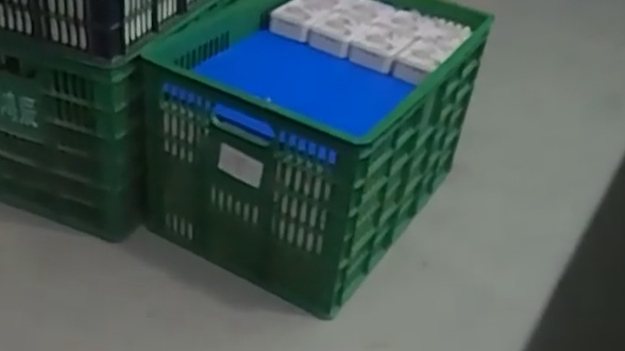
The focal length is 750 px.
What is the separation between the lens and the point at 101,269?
152.3cm

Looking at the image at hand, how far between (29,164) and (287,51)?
561 millimetres

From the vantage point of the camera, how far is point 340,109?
143.5 cm

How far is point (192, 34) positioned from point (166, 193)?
0.311 m

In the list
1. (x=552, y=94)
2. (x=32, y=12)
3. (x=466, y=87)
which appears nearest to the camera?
(x=32, y=12)

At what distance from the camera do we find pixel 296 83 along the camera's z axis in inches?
56.93

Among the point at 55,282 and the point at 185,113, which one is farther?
the point at 55,282

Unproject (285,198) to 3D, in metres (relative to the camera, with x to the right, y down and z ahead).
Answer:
(-0.047, 0.039, 1.287)

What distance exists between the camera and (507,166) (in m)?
1.947

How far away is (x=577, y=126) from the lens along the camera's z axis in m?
2.044

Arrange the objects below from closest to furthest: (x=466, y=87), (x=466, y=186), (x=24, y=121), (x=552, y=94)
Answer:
(x=24, y=121) → (x=466, y=87) → (x=466, y=186) → (x=552, y=94)

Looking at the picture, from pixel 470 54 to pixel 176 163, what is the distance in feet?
2.020

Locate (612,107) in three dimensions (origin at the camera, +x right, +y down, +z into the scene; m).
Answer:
(0.812, -0.183, 2.059)

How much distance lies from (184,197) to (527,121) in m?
1.042

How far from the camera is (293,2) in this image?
155.0 centimetres

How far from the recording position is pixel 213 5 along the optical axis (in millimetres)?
1507

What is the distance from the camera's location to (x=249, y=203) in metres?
1.344

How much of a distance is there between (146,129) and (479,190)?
897 mm

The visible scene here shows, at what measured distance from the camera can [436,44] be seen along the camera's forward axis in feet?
4.990

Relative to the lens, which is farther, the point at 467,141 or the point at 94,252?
the point at 467,141

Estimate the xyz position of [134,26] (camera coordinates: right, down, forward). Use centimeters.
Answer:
(-31.0, -26.1, 129.0)

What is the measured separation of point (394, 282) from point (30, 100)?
79.8 cm
